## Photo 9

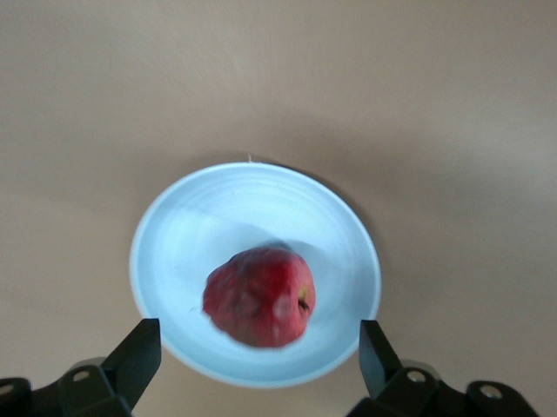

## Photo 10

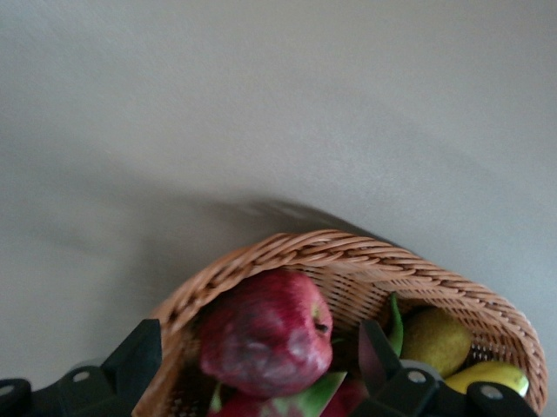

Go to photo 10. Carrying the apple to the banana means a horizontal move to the right in the frame.
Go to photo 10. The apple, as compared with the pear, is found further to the left in the image.
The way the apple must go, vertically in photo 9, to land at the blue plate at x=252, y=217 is up.
